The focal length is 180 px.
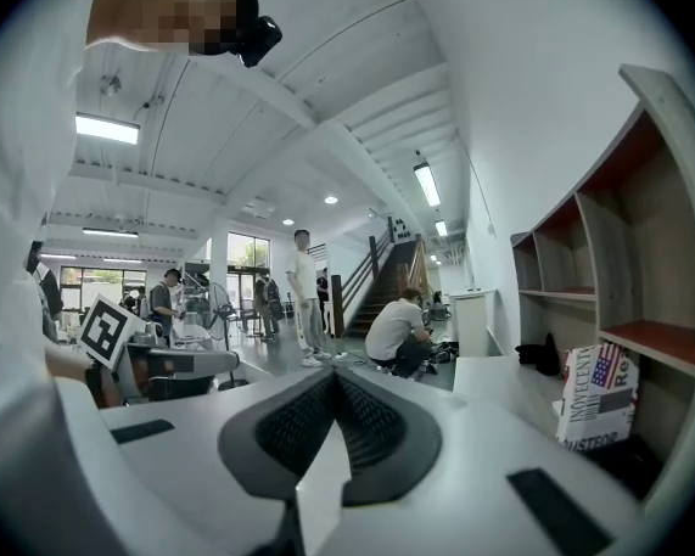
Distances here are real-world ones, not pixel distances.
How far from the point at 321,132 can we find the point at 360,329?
3323 mm

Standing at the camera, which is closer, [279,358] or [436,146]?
[436,146]

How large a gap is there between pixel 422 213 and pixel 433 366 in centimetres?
336.2

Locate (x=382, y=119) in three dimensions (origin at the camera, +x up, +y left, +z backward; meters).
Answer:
(1.686, -0.396, -1.591)

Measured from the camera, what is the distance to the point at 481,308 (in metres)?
1.528

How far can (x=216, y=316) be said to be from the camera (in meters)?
2.028

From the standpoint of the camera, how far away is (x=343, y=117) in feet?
4.403

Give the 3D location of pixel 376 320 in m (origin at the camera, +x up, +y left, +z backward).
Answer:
(-0.401, -0.277, -1.696)

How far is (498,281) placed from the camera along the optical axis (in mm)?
1648

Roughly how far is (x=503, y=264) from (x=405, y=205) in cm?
237.2

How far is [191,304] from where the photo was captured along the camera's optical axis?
98.05 inches

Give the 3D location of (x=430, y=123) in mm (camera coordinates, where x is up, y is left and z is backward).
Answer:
(1718, -943, -1600)

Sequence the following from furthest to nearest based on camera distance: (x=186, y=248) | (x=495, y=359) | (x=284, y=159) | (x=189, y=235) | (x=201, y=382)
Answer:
(x=186, y=248) > (x=189, y=235) > (x=284, y=159) > (x=495, y=359) > (x=201, y=382)

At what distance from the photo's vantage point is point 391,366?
5.200 ft

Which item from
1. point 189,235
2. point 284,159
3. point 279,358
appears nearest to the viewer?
point 284,159

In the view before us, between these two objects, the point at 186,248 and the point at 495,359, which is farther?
the point at 186,248

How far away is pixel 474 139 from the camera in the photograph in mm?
1186

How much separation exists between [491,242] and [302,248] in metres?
2.223

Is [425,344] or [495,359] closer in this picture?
[495,359]

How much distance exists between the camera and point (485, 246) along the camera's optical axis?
2109 mm

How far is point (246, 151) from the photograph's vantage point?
69.24 inches

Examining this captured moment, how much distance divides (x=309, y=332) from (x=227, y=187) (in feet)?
8.303

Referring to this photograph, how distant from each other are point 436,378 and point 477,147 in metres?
2.080
